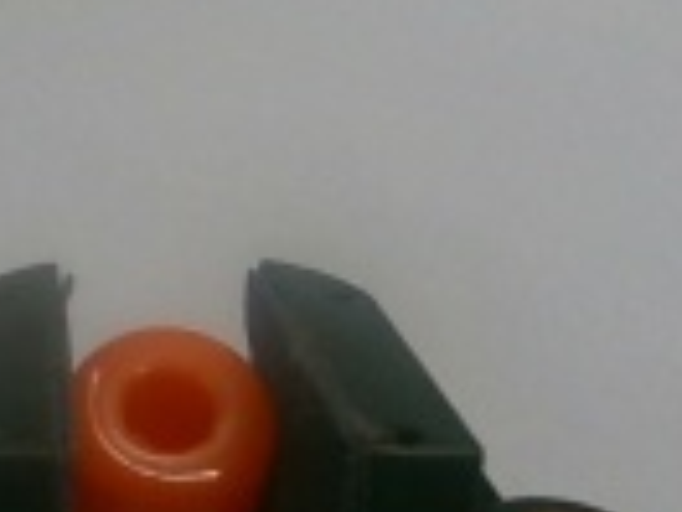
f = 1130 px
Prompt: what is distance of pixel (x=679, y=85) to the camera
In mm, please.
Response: around 243 mm

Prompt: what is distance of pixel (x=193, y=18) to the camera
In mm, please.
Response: around 239 mm

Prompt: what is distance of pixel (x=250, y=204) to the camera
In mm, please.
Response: around 201 mm

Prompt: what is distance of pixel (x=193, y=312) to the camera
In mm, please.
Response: around 182 mm

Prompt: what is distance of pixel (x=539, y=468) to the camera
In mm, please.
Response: around 171 mm

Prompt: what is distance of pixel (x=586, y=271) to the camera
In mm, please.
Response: around 201 mm

